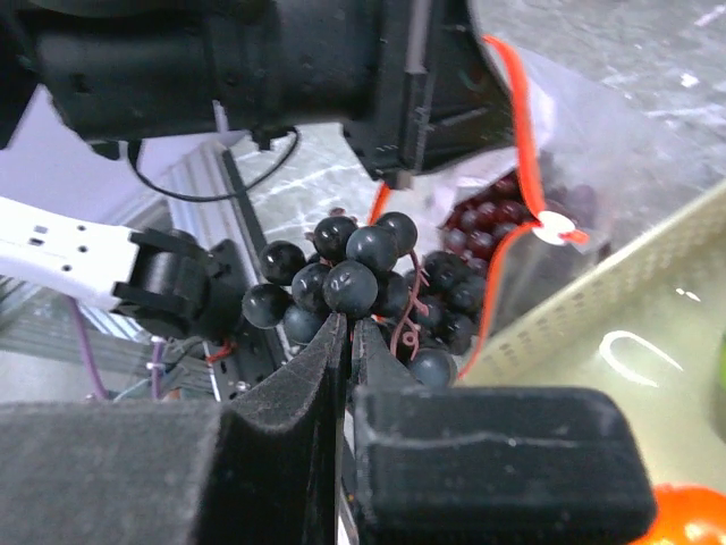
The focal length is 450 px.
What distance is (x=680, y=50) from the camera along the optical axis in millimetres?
412

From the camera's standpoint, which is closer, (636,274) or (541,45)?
(636,274)

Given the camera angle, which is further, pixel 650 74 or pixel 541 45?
pixel 541 45

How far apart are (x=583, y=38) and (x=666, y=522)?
442 mm

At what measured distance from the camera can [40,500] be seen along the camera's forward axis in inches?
1.16

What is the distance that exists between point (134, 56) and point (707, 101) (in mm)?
449

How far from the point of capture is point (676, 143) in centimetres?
38.1

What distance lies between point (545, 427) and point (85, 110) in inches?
6.54

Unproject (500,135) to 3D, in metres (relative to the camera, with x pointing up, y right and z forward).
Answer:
(0.069, 0.067, 0.229)

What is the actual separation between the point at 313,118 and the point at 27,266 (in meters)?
0.28

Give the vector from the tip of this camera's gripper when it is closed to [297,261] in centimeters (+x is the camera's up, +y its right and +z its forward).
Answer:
(2.0, -2.5, 2.0)

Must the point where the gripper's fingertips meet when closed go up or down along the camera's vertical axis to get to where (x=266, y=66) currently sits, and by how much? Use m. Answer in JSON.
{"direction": "up", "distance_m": 0.085}

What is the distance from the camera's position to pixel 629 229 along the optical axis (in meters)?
0.37

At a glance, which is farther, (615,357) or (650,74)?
(650,74)

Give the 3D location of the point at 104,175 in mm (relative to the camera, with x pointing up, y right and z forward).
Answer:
(134, -381, 631)

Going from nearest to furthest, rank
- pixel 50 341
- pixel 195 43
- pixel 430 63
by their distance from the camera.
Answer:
1. pixel 195 43
2. pixel 430 63
3. pixel 50 341

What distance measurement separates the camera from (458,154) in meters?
0.22

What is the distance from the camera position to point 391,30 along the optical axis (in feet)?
0.49

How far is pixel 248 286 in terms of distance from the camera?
0.51 m

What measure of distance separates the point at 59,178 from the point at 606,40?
69.1 cm

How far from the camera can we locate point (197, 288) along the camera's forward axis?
0.40 m

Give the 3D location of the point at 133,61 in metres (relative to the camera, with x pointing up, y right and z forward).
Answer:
(0.065, -0.074, 0.138)

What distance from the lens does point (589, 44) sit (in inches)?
17.89

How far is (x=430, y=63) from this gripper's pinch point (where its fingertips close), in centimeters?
9.7

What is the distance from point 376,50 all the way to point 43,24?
0.333ft

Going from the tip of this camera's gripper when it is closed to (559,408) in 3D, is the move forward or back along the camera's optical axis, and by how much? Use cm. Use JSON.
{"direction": "back", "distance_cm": 11.6}

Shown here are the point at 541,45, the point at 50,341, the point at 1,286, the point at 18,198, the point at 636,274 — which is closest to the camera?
the point at 636,274
